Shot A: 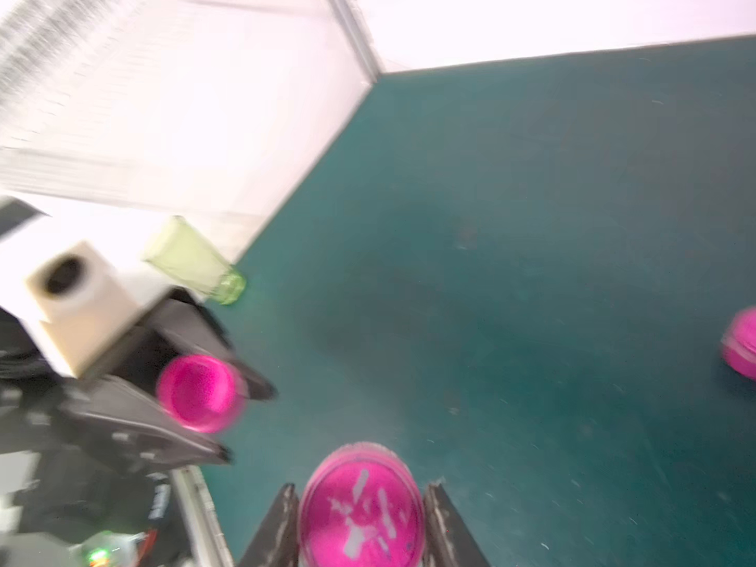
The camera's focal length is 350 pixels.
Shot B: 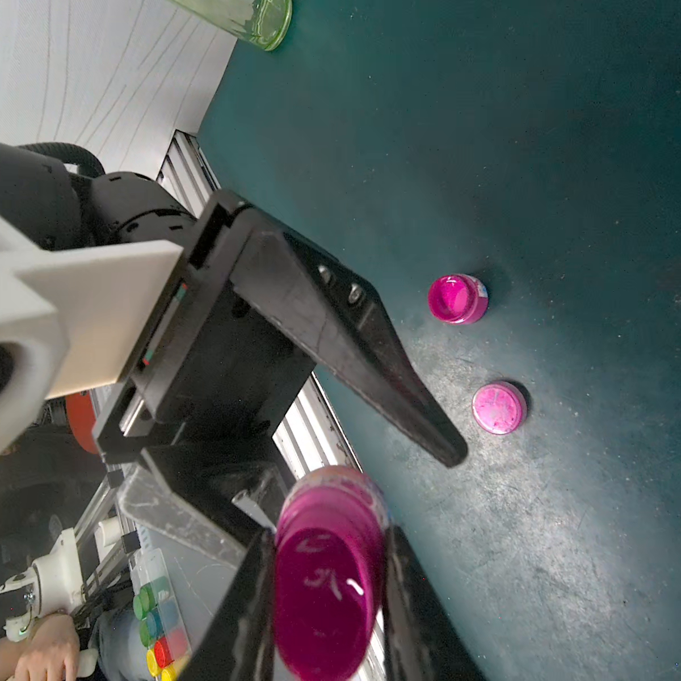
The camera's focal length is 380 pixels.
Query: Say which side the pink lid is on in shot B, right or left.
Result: Right
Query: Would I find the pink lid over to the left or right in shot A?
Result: Left
